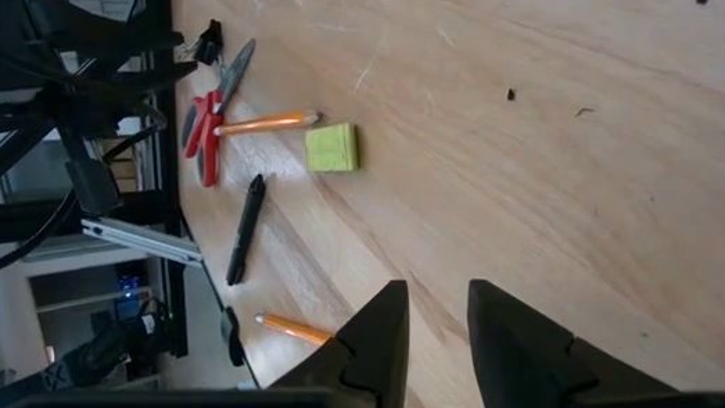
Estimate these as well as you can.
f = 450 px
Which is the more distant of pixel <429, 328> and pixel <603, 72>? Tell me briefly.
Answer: Looks like pixel <429, 328>.
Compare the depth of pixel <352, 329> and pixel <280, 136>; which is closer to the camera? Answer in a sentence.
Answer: Pixel <352, 329> is closer to the camera.
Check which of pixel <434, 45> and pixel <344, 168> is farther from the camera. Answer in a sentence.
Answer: It's pixel <344, 168>.
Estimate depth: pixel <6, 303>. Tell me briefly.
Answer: About 4.873 meters.
